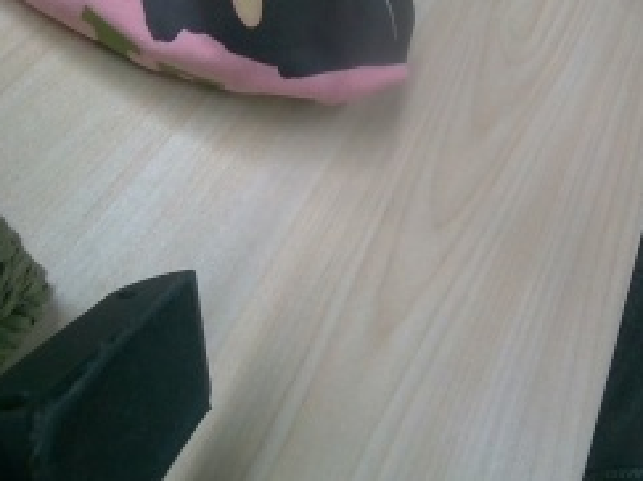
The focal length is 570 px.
Give me the depth of the spot at pixel 310,434.
[A] 22.0 centimetres
[B] 50.4 centimetres
[C] 33.3 centimetres
[D] 14.5 centimetres
D
Give me the depth of the spot at pixel 623,207.
[A] 19.7 centimetres
[B] 39.5 centimetres
A
Which is nearer in depth, the spot at pixel 197,453 or the spot at pixel 543,236?
[A] the spot at pixel 197,453
[B] the spot at pixel 543,236
A
What's the camera's distance to the spot at pixel 247,376?
[A] 20.9 centimetres
[B] 29.5 centimetres
[C] 10.4 centimetres
[D] 14.8 centimetres
D
Depth to the spot at pixel 46,138, please.
[A] 8.9 centimetres
[B] 29.2 centimetres
[C] 16.1 centimetres
[D] 53.0 centimetres
C
How far back from the lens is the spot at pixel 194,458?
[A] 7.4 centimetres
[B] 13.8 centimetres
[C] 25.7 centimetres
B
